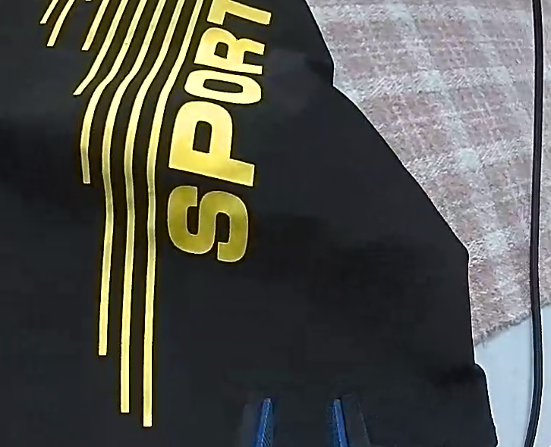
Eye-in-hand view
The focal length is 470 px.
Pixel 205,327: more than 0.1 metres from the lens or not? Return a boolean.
True
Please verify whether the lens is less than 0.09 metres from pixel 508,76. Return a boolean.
False
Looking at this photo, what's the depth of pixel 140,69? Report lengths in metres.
Close to 0.148 metres.
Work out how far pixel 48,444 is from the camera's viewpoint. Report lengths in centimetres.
11.5 centimetres.
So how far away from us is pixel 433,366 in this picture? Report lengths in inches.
Estimated at 6.0 inches.
